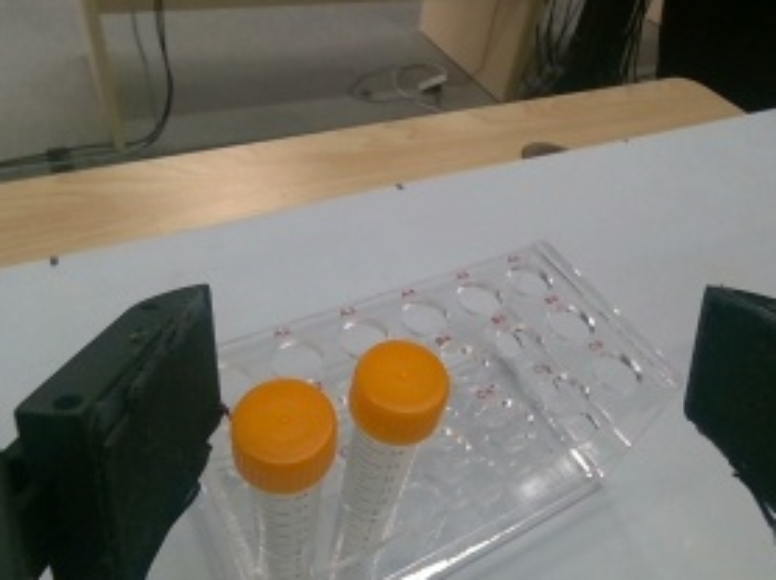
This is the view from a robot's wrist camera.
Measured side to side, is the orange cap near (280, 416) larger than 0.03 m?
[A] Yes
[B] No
[B] No
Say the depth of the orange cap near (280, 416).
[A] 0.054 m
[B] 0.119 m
[B] 0.119 m
